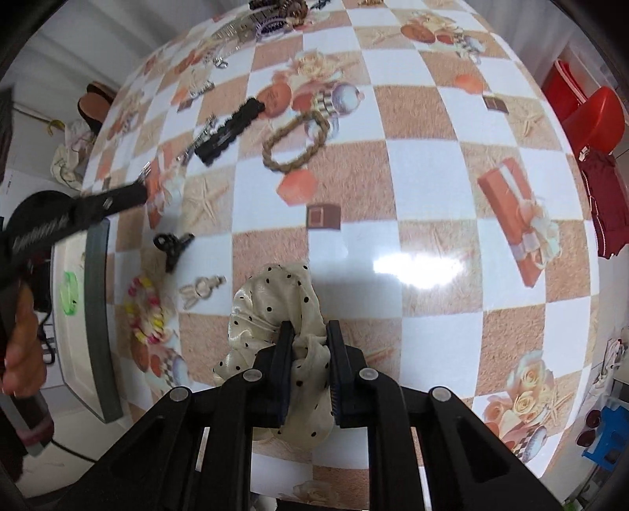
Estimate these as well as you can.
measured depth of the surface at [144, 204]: 22.8 cm
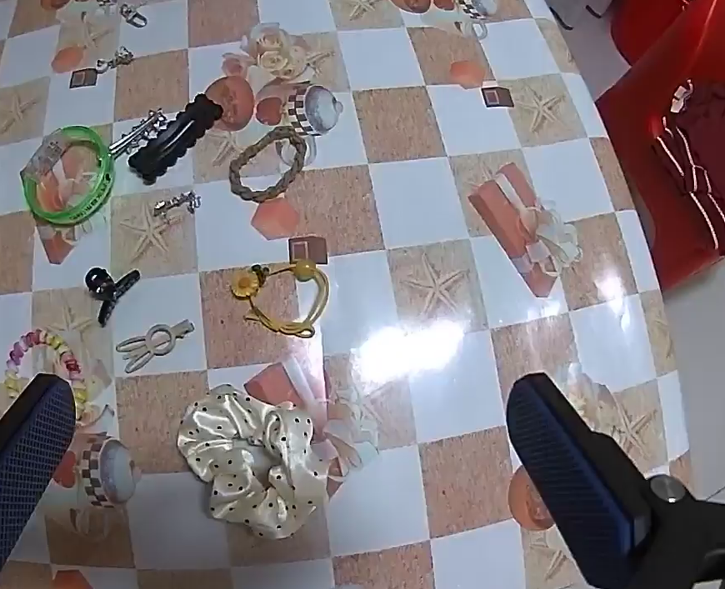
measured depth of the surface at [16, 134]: 34.2 cm
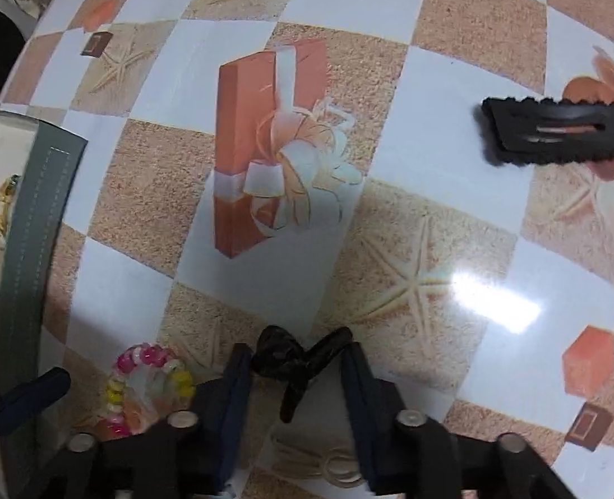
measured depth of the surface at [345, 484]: 12.2 cm
